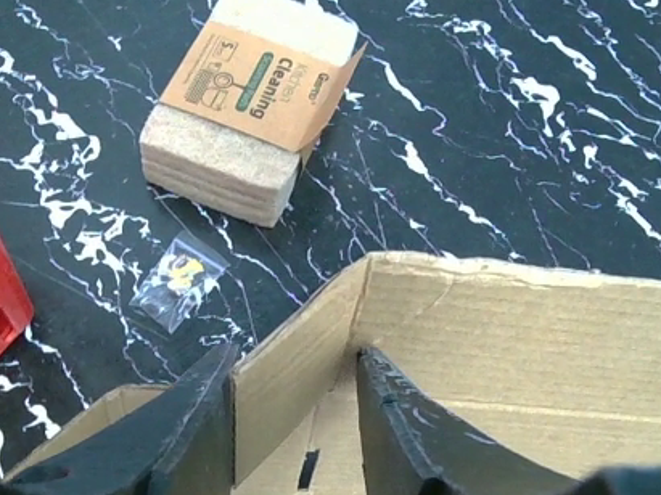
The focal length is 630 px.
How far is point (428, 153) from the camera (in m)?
0.461
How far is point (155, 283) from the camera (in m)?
0.401
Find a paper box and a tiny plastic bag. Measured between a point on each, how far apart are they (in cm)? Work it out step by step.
Paper box: at (560, 354), depth ≈ 14.5 cm
Tiny plastic bag: at (179, 282), depth ≈ 39.9 cm
Difference in the image plane ≈ 14.0 cm
Depth difference = 39.9 - 14.5 = 25.4 cm
Distance = √(difference in the image plane² + depth difference²) = √(14.0² + 25.4²) = 29.0 cm
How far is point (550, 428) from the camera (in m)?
0.167
